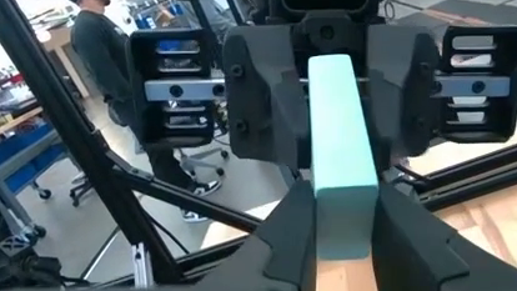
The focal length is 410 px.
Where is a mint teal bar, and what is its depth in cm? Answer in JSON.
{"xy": [344, 170], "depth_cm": 9.9}
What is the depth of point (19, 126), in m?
3.50
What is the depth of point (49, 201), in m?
3.90
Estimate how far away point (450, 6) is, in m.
5.16
